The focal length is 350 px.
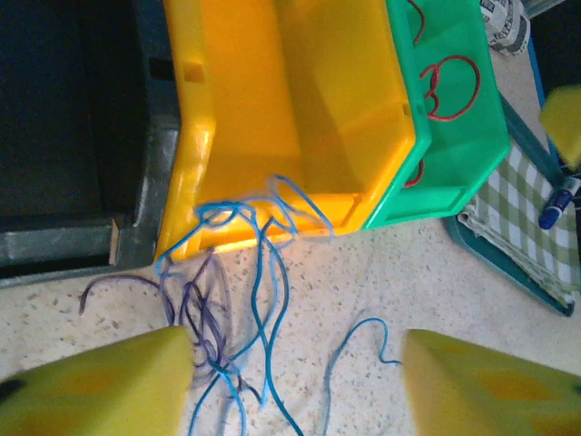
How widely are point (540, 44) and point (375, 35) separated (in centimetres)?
61.1

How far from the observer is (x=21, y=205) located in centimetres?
14.0

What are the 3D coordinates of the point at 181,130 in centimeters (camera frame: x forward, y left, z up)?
(10.7, 3.3, 2.6)

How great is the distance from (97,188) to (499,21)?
481 millimetres

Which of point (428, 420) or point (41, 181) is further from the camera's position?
point (41, 181)

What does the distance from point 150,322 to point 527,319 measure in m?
0.423

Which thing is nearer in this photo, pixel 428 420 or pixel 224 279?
pixel 428 420

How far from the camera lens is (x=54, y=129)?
0.493 feet

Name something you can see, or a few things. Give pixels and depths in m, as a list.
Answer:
- blue tray [508,263]: 0.382 m
- green-checked cloth [517,195]: 0.425 m
- yellow bin [290,100]: 0.235 m
- black bin [73,118]: 0.155 m
- marker [556,204]: 0.468 m

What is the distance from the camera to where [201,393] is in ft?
0.566

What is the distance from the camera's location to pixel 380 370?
249 mm

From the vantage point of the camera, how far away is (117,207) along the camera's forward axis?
13.7 centimetres

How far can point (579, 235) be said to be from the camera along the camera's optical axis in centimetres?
52.2

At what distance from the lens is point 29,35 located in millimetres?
150

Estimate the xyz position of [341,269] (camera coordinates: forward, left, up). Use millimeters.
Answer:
(242, -35, -35)

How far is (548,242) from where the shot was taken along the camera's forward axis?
459 mm

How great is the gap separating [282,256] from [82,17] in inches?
6.13

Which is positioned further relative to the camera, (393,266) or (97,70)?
(393,266)
